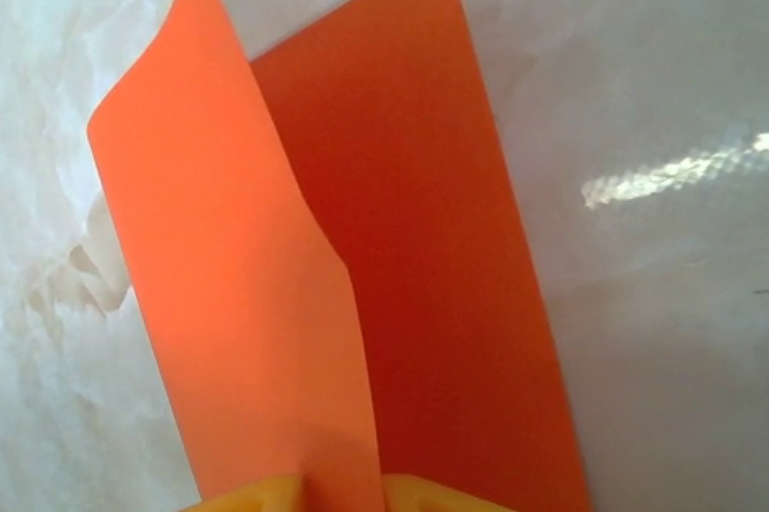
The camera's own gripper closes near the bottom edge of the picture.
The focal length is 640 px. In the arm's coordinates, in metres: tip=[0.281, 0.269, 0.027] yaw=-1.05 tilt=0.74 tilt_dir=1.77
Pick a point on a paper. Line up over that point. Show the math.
Paper: pixel (286, 370)
Spot straight below the gripper: (344, 503)
Gap right in the picture ≈ -0.024 m
Gap up in the picture ≈ 0.010 m
Picture right, in the arm's axes = (cos(yaw), sin(yaw)) = (cos(-1.05), sin(-1.05)) = (0.498, -0.867)
Picture up, in the arm's axes = (-sin(yaw), cos(yaw)) = (0.867, 0.498)
Move = gap right * picture right + gap up * picture up = -0.024 * (0.498, -0.867) + 0.010 * (0.867, 0.498) = (-0.003, 0.026) m
New position = tip + move = (0.281, 0.269) + (-0.003, 0.026) = (0.278, 0.295) m
Length of the move = sqrt((-0.003)^2 + 0.026^2) = 0.026 m
Lined up already (within 0.02 m)? 0.026 >= 0.02, so no
